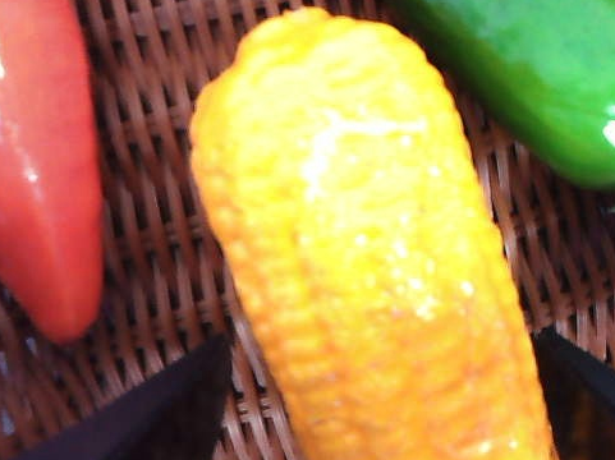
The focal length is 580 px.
Suppose the picture is drawn on a screen starting at its bottom row. Which shows up first, the corn or the red-orange carrot?
A) the red-orange carrot B) the corn
Answer: B
Wiping the photo from its right edge toward its left edge, which gets reached sooner, the red-orange carrot or the corn?
A) the corn B) the red-orange carrot
Answer: A
If the red-orange carrot were slid left in the camera's view with the gripper held still, would the two get closer?
A) no B) yes
Answer: A
What sign is the green cucumber's horizontal offset from centre if rightward counts as positive, negative or positive?
A) negative B) positive
Answer: B
For a viewer looking at a mirror reflection of this photo, which item sits on the right-hand side, the green cucumber or the corn?
A) the corn B) the green cucumber
Answer: A
